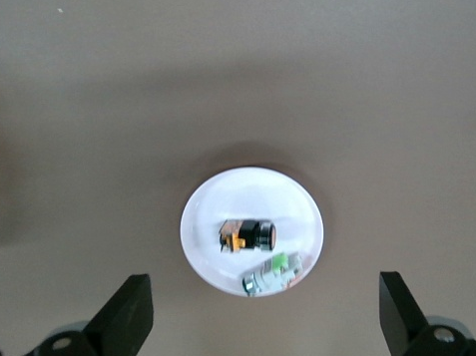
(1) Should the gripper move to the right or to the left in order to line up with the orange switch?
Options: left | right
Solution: left
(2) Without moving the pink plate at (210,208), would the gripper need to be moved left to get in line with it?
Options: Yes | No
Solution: Yes
